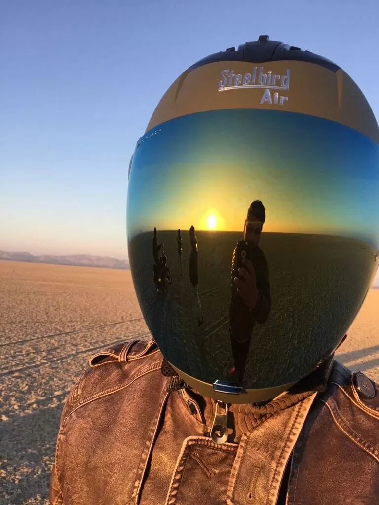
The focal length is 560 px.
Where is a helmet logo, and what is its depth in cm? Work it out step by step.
Location: (257, 83)
Edge pixels: (221, 78), (289, 88)
Size in the image = √((289 - 221)² + (88 - 78)²) = 69 px
Actual size ≈ 7.0 cm
Depth = focal length × actual size / size in the image = 560 × 7.0 / 69 = 56.8 cm
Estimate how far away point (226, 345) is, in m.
0.57
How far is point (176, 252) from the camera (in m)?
0.58
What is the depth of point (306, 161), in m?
0.55
